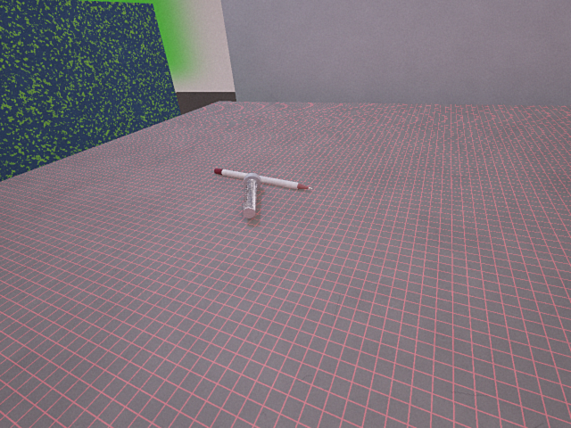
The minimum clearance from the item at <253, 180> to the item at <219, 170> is 0.8 cm.
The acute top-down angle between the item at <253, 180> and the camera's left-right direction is 87°.
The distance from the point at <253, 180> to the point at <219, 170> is 7.1 cm.
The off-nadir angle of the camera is 58°.
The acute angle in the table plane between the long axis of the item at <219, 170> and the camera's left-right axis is 30°.
